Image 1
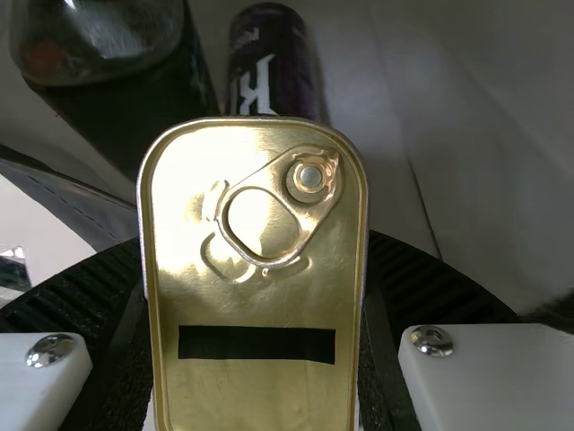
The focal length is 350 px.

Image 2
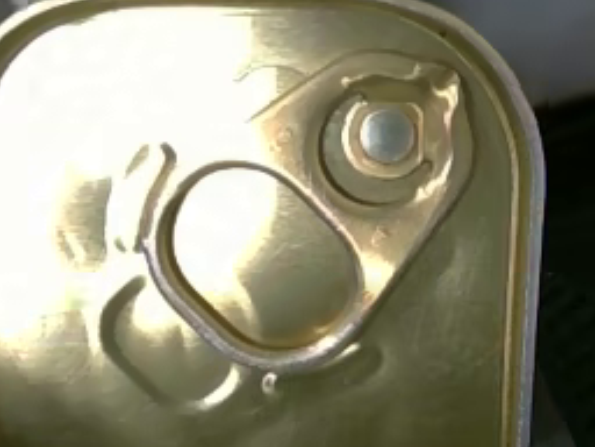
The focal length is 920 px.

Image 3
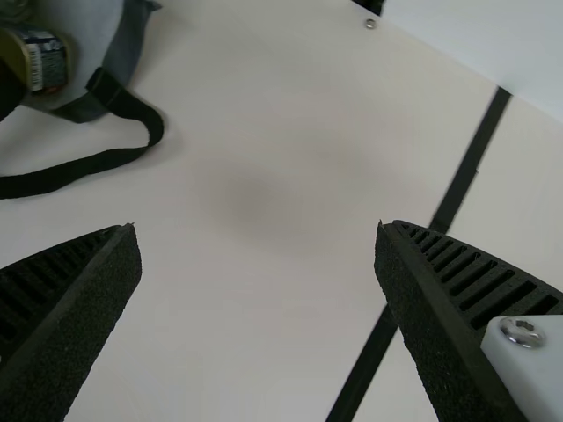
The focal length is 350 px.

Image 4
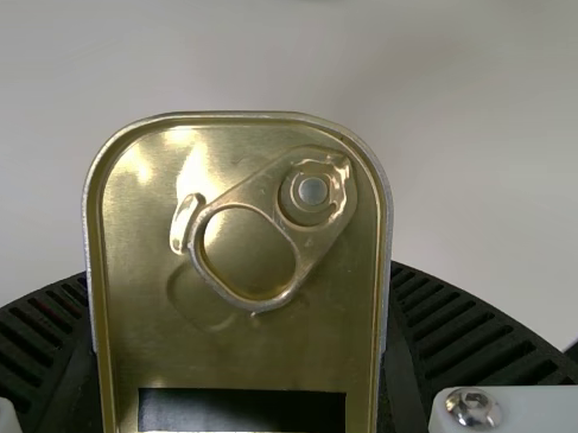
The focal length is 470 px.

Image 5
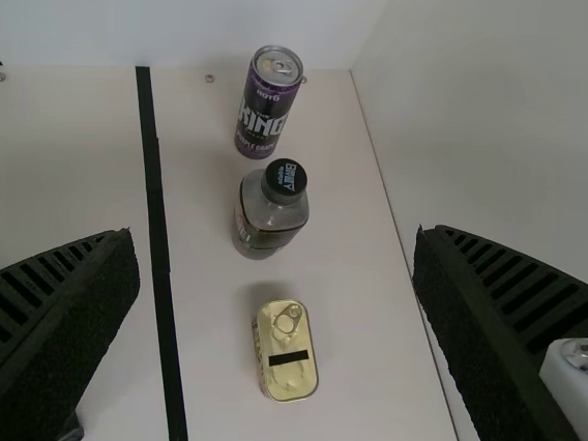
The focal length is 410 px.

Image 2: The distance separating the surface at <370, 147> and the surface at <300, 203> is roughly 8 mm.
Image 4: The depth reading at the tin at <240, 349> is 85 mm.
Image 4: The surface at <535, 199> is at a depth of 232 mm.
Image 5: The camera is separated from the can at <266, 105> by 441 mm.
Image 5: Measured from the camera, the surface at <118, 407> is 408 mm away.
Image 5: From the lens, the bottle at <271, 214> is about 381 mm away.
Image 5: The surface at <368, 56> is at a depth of 595 mm.
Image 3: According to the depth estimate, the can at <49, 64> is 287 mm from the camera.
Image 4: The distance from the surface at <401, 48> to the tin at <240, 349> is 191 mm.
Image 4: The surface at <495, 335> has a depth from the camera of 84 mm.
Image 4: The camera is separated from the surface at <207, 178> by 82 mm.
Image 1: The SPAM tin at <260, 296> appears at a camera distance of 85 mm.
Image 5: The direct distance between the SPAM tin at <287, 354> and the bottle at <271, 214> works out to 150 mm.
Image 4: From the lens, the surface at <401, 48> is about 230 mm away.
